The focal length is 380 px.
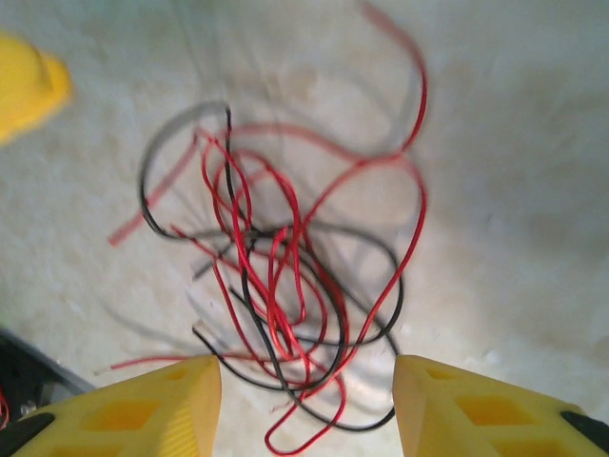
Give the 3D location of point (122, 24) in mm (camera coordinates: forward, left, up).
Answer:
(328, 161, 184)

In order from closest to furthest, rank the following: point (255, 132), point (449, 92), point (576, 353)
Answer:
point (576, 353) → point (449, 92) → point (255, 132)

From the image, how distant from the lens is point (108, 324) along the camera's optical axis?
321 millimetres

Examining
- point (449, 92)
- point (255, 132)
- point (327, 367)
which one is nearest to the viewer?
point (449, 92)

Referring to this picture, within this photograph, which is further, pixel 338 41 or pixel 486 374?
pixel 338 41

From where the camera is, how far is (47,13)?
372mm

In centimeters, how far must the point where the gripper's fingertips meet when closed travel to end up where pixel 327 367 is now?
15.6

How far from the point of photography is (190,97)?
0.29m

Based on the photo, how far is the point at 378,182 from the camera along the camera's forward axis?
23.1 centimetres

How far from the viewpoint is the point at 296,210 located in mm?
246

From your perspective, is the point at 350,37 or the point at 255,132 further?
the point at 255,132

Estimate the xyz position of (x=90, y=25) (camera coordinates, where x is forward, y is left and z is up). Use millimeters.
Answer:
(345, 199, 193)

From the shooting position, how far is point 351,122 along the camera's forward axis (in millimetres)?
239

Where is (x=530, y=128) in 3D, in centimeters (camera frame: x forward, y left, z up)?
(19.9, -12.1, 5.6)

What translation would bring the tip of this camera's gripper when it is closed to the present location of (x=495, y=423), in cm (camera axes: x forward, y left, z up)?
(-2.5, -3.4, 0.0)

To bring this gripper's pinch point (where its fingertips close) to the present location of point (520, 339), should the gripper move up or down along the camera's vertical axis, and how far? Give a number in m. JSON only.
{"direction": "down", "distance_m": 0.021}

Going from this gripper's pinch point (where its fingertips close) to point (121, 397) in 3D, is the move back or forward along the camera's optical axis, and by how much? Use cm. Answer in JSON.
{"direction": "back", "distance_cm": 2.4}

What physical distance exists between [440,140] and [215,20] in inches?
7.74

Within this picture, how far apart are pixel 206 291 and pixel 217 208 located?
2.48 inches

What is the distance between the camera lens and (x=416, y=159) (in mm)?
222

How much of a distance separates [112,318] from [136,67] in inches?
8.52

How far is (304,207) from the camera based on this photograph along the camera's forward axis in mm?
250

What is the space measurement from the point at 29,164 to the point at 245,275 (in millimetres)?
286

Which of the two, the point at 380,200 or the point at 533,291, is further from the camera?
the point at 380,200

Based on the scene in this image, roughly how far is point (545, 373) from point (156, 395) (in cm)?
20.0

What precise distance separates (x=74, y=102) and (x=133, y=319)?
0.699 ft

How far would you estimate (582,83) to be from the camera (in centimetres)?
19.0
